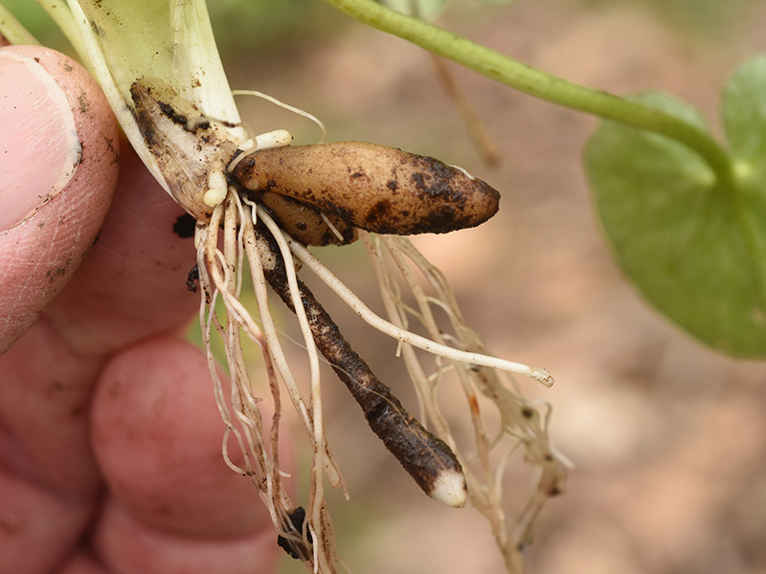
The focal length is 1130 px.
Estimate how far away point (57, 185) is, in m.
0.092
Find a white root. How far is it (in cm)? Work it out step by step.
Location: (408, 334)
Endpoints: (285, 236), (550, 386)
Apparent size = sqrt((550 - 285)^2 + (386 - 236)^2) = 305 px
Real size: about 2.6 cm
Depth = focal length * real size / apparent size = 1130 * 2.6 / 305 = 9.6 cm
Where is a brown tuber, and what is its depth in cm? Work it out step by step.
Location: (371, 186)
Endpoints: (237, 165), (496, 207)
Apparent size = sqrt((496 - 237)^2 + (207 - 165)^2) = 262 px
Real size: about 2.1 cm
Depth = focal length * real size / apparent size = 1130 * 2.1 / 262 = 9.1 cm
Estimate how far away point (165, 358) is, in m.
0.118
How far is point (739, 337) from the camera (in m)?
0.126
